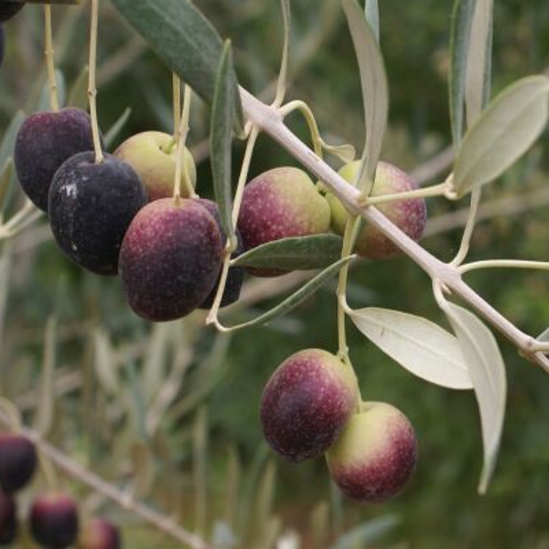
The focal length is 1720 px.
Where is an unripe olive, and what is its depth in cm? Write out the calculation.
Pixel: (280, 210)
Endpoints: (243, 242), (313, 183)
Apparent size = sqrt((313 - 243)^2 + (242 - 183)^2) = 92 px
Real size ≈ 1.8 cm
Depth = focal length * real size / apparent size = 1720 * 1.8 / 92 = 33.7 cm
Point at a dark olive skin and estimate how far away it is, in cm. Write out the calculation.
Pixel: (94, 209)
Endpoints: (88, 269), (94, 154)
Apparent size = sqrt((94 - 88)^2 + (269 - 154)^2) = 115 px
Real size ≈ 2.2 cm
Depth = focal length * real size / apparent size = 1720 * 2.2 / 115 = 32.9 cm
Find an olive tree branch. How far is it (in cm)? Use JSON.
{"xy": [411, 247], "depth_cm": 31.8}
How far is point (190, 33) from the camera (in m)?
0.306
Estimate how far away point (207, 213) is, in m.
0.320
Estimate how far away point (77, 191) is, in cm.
31.7
